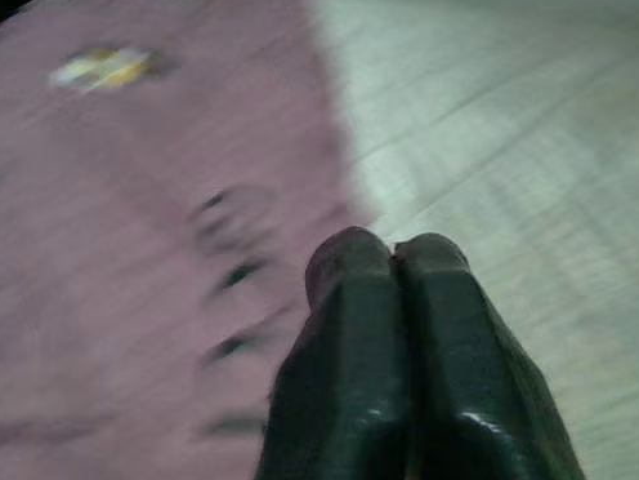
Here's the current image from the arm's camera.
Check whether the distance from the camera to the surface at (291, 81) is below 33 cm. nope
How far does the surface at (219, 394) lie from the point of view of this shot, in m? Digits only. 0.233
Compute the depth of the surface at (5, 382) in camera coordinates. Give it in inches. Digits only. 9.2
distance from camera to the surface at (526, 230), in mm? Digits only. 426
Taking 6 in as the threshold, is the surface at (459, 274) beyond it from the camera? nope
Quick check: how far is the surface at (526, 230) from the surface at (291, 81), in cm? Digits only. 30.0
